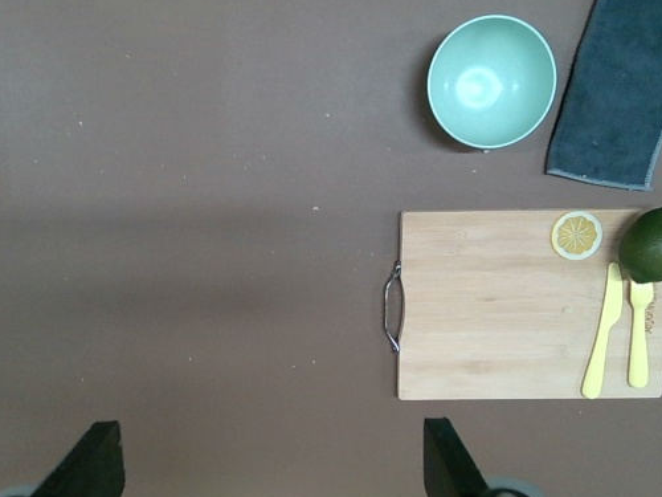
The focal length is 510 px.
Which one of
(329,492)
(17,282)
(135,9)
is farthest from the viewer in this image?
(329,492)

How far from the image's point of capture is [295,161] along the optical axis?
596mm

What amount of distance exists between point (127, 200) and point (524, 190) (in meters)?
0.471

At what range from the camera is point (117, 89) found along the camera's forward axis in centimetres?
57.5

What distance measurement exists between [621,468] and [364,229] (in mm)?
464

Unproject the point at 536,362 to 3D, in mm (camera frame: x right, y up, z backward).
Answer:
(252, -140, -641)

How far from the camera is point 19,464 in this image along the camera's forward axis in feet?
2.185

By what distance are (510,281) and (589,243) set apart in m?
0.101

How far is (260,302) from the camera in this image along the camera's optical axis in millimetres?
629

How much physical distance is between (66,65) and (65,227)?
0.189 meters

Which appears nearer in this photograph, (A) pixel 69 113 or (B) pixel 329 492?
(A) pixel 69 113

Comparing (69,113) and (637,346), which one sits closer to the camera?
(69,113)

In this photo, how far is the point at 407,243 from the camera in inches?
23.98

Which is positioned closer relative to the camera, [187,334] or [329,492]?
[187,334]

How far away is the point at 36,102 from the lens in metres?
0.576

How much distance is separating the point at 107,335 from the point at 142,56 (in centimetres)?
34.2

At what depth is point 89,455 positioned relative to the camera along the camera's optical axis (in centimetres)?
12.6

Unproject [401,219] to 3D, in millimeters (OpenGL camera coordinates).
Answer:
(82, 34, -605)

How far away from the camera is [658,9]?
1.860 feet

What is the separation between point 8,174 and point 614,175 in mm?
715

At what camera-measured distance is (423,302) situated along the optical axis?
62.3 centimetres

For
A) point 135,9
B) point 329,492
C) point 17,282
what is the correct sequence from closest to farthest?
point 135,9 < point 17,282 < point 329,492

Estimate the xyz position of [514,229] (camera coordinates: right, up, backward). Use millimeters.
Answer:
(214, 22, -608)
